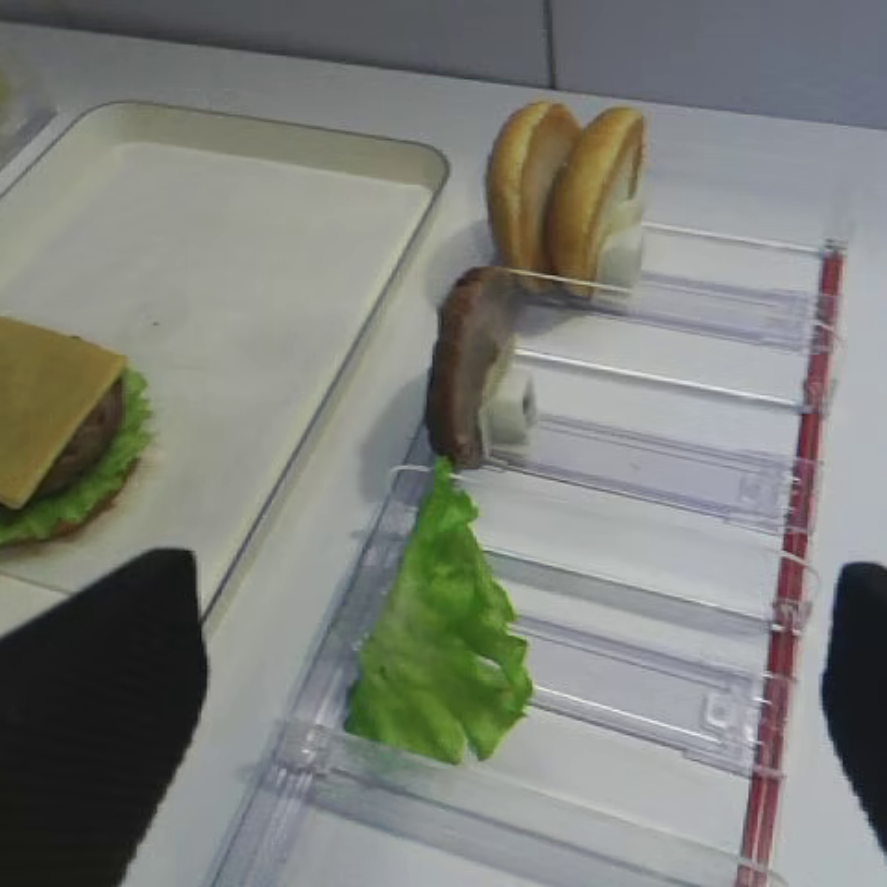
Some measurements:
Give the end-effector-frame move to the lettuce leaf near column 442, row 684, all three parts. [cm] 2.9 centimetres to the left / 13.8 centimetres down / 15.8 centimetres forward.
By how much, and which way, is the cheese near column 15, row 387 off to the side of the gripper in cm? 22.8 centimetres to the left.
So is the patty near column 98, row 429 left of the fingers, or right of them? Left.
Which way is the red strip, left or right of the gripper jaws? Right.
In which direction and by how much should the end effector translate sideways to align with the bun near column 533, row 146 in cm? 0.5 centimetres to the right.
